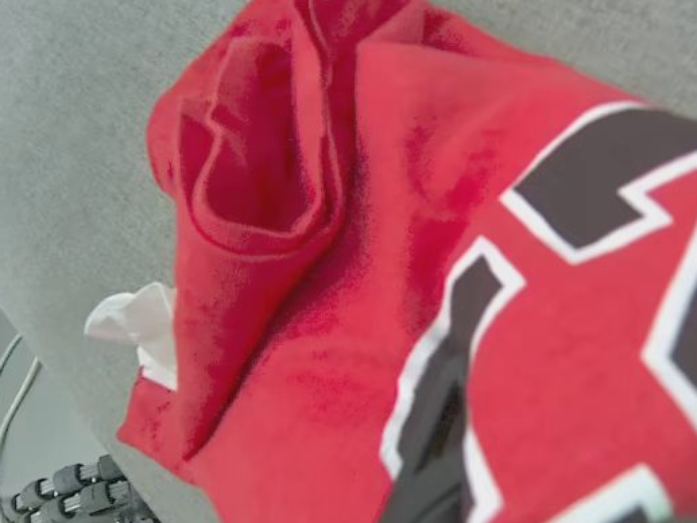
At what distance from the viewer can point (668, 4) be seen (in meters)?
0.169

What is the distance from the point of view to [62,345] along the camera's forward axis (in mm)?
299

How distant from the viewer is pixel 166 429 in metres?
0.223

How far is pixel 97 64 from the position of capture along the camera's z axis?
1.036 feet

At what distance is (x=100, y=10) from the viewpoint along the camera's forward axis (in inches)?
12.81

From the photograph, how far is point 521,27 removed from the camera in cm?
19.4

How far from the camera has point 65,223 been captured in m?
0.310
